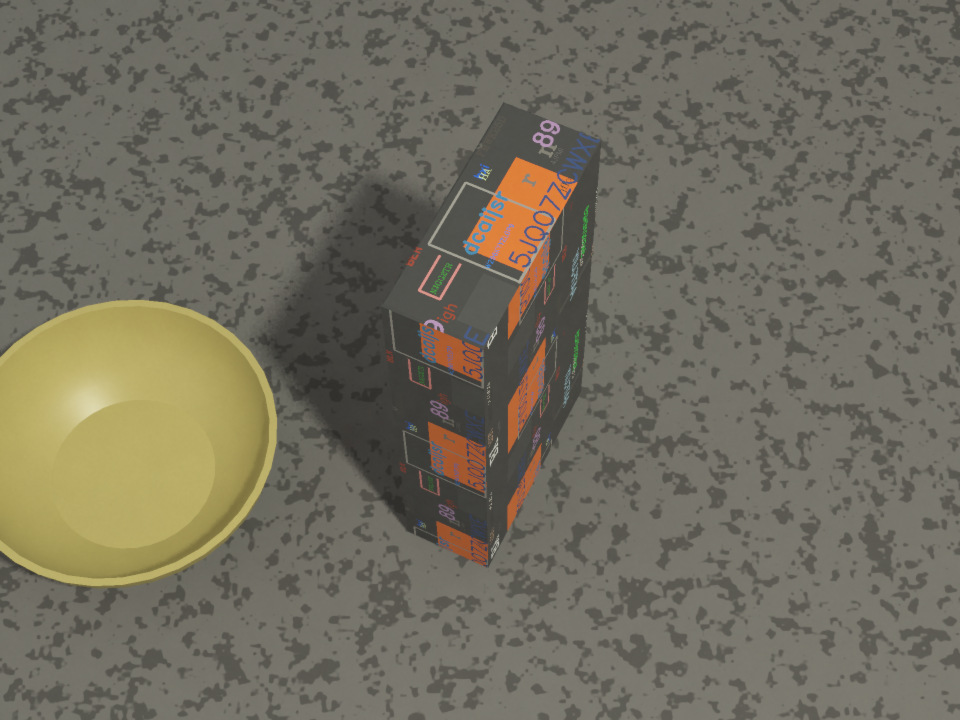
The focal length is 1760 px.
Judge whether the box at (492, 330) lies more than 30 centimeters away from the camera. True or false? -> true
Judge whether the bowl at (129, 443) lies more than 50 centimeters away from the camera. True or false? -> true
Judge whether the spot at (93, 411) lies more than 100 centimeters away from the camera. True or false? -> false
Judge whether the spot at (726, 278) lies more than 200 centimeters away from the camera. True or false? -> false
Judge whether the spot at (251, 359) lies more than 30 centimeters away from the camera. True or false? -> true
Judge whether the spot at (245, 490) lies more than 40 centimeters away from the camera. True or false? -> true
